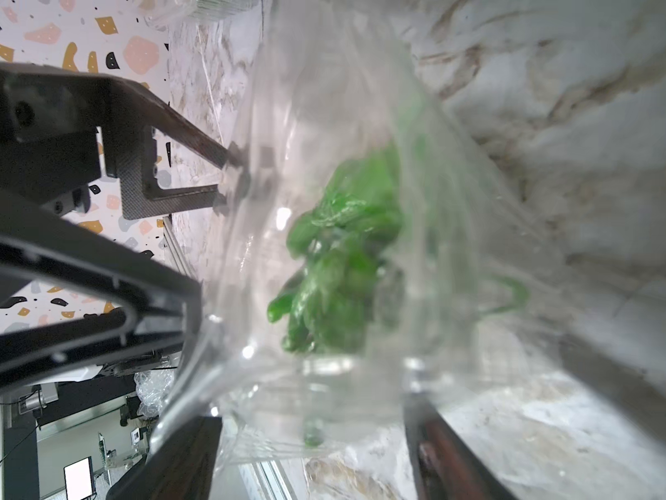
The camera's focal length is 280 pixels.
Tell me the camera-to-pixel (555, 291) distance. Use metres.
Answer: 0.101 meters
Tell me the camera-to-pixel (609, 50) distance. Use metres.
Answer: 0.086 meters
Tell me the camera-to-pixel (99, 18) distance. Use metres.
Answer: 0.439 meters
